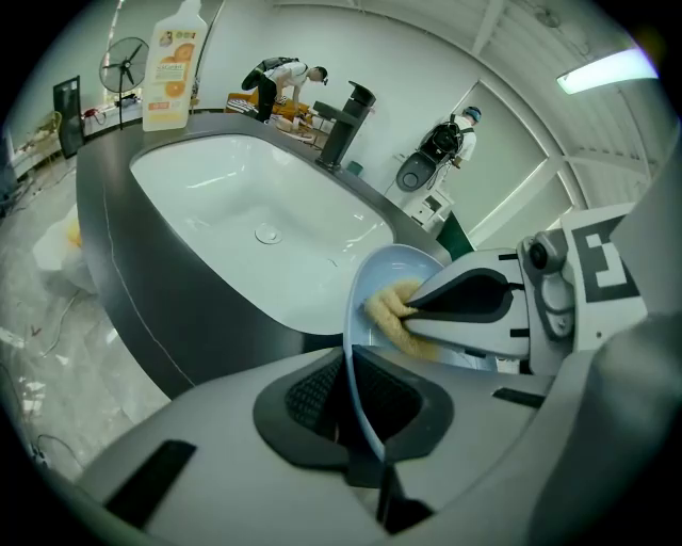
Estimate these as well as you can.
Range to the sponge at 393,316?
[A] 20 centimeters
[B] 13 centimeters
[B] 13 centimeters

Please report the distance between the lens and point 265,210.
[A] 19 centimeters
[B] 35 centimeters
[B] 35 centimeters

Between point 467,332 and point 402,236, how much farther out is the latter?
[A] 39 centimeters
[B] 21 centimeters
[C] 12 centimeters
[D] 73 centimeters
[B] 21 centimeters

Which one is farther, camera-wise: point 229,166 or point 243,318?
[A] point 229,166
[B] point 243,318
[A] point 229,166

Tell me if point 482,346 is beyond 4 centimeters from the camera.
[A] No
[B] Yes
[B] Yes

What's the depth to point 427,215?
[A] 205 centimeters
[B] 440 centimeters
[A] 205 centimeters

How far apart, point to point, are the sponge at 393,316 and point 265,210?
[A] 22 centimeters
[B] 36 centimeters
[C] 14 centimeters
[B] 36 centimeters

